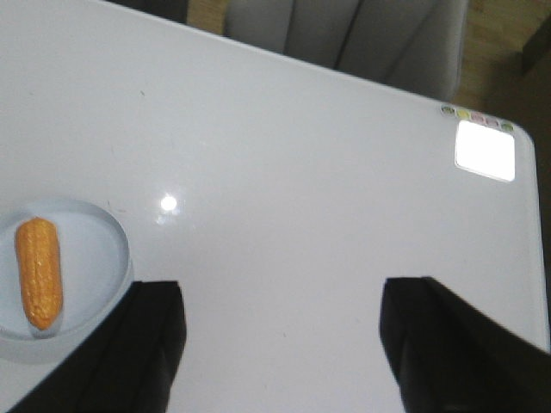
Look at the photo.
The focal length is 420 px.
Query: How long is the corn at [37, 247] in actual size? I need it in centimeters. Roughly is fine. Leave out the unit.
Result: 13
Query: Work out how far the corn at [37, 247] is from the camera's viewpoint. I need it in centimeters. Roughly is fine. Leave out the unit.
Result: 50
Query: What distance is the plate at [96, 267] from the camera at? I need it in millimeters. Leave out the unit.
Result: 539
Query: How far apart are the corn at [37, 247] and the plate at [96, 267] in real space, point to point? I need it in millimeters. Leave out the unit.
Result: 72
